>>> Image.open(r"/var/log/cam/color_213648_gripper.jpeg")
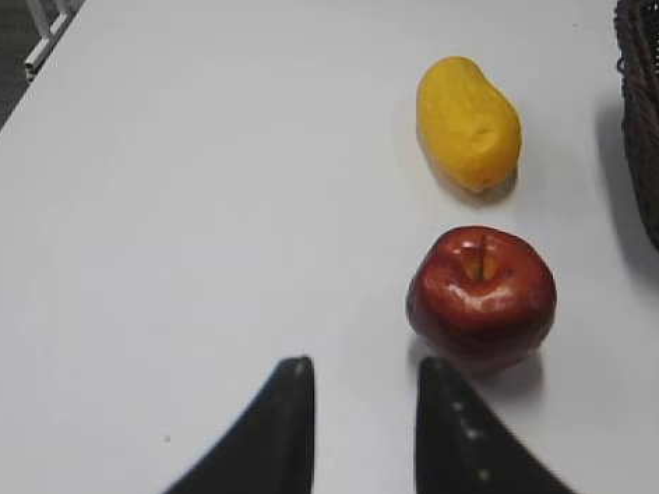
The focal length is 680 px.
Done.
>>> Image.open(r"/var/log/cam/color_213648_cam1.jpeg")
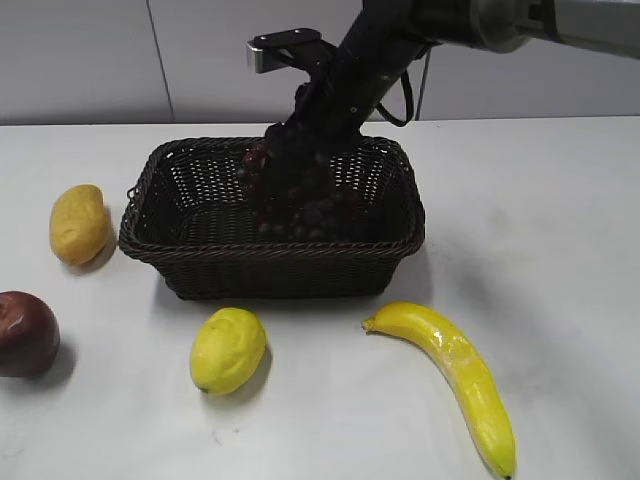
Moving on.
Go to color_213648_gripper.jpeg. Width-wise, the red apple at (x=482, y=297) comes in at 7 cm.
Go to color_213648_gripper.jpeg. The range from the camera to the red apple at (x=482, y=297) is 32 cm.
